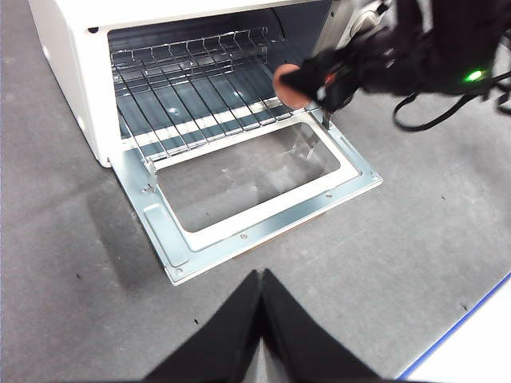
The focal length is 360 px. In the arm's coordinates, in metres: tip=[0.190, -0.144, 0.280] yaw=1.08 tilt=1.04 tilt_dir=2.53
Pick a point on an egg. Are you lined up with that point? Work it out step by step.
Egg: pixel (294, 97)
Spot straight below the gripper: below the image
Gap right in the image ≈ 0.068 m
Gap up in the image ≈ 0.303 m
Image right, in the arm's axes = (cos(yaw), sin(yaw)) = (cos(1.08), sin(1.08)) = (0.471, 0.882)
Image up, in the arm's axes = (-sin(yaw), cos(yaw)) = (-0.882, 0.471)
Move = gap right × image right + gap up × image up = 0.068 × (0.471, 0.882) + 0.303 × (-0.882, 0.471) = (-0.235, 0.203) m
Target = tip + move = (0.190, -0.144) + (-0.235, 0.203) = (-0.045, 0.059) m
Length of the move = √((-0.235)² + 0.203²) = 0.311 m
Lined up (within 0.02 m)? 0.311 ≥ 0.02, so no
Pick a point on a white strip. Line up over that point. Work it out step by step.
White strip: pixel (470, 351)
Spot straight below the gripper: below the image
Gap right in the image ≈ 0.292 m
Gap up in the image ≈ 0.060 m
Image right, in the arm's axes = (cos(yaw), sin(yaw)) = (cos(1.08), sin(1.08)) = (0.471, 0.882)
Image up, in the arm's axes = (-sin(yaw), cos(yaw)) = (-0.882, 0.471)
Move = gap right × image right + gap up × image up = 0.292 × (0.471, 0.882) + 0.060 × (-0.882, 0.471) = (0.085, 0.286) m
Target = tip + move = (0.190, -0.144) + (0.085, 0.286) = (0.275, 0.142) m
Length of the move = √(0.085² + 0.286²) = 0.298 m
Lined up already (within 0.02 m)? 0.298 ≥ 0.02, so no
